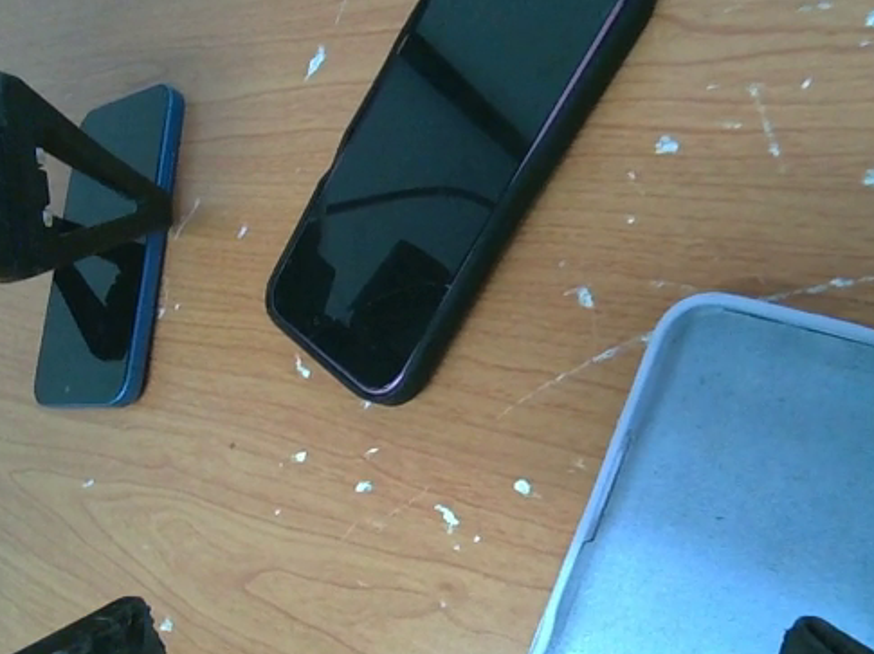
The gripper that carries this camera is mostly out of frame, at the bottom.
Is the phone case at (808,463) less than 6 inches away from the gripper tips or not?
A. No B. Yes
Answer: B.
